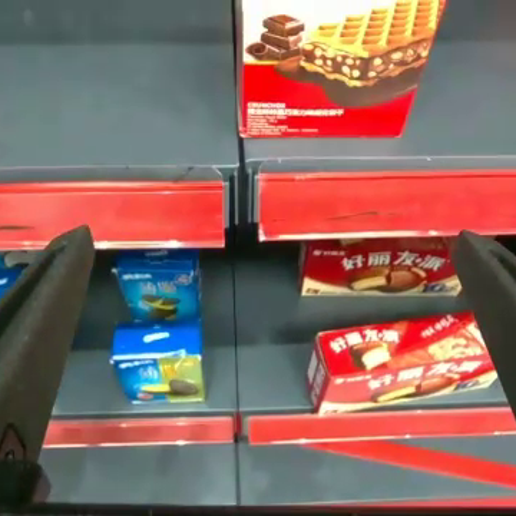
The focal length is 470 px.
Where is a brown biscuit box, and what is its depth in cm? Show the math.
Pixel: (336, 55)
Edge pixels: (241, 68), (422, 68)
Size in pixels = 422 − 241 = 181 px
True size ≈ 9.8 cm
Distance from the camera = focal length × true size ÷ size in pixels = 470 × 9.8 ÷ 181 = 25.4 cm
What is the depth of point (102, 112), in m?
0.311
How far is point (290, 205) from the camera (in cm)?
27.7
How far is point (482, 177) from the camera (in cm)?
27.4
